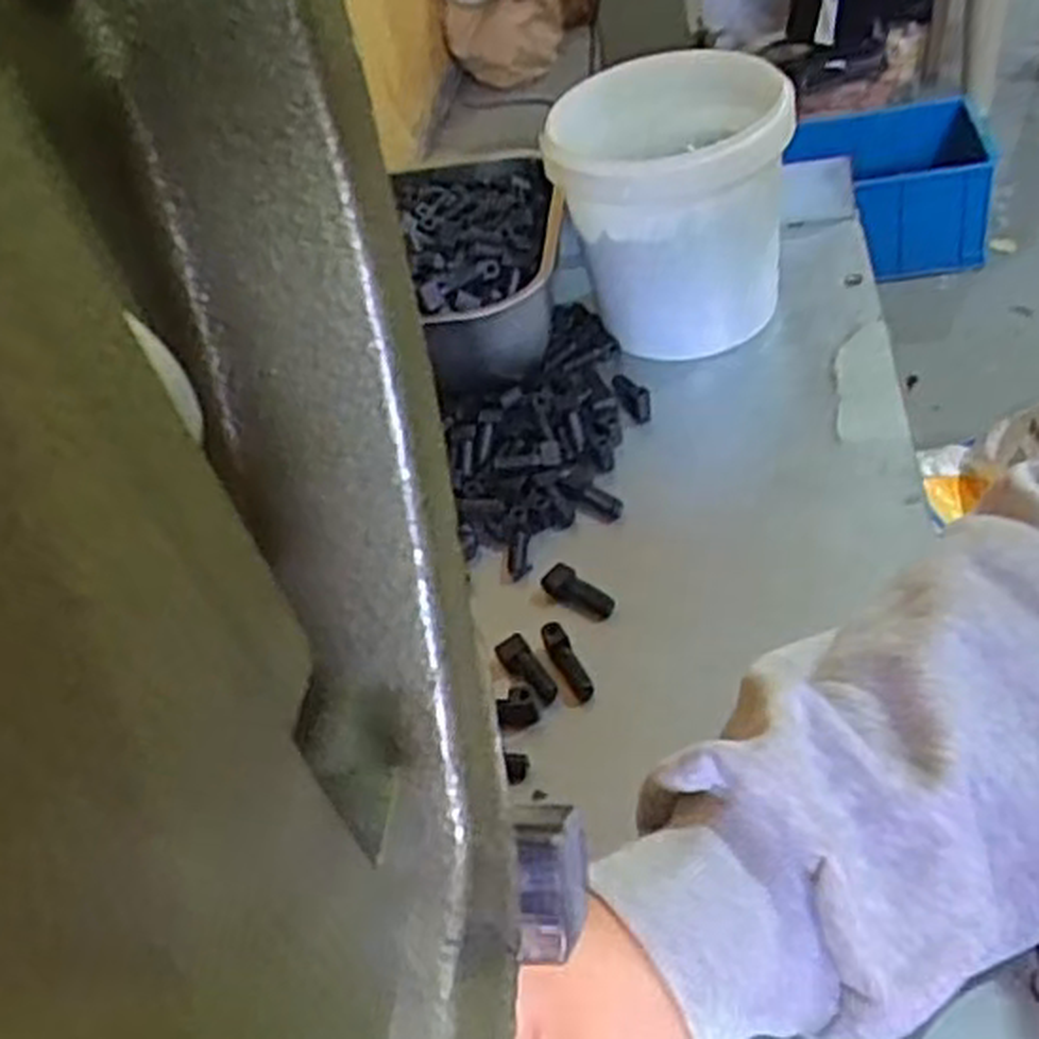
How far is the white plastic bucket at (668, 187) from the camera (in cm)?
57.3
